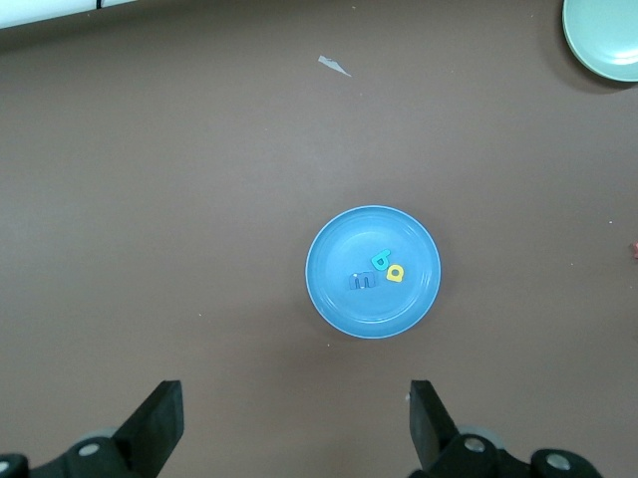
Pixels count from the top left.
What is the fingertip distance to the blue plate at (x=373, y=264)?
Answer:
Roughly 0.425 m
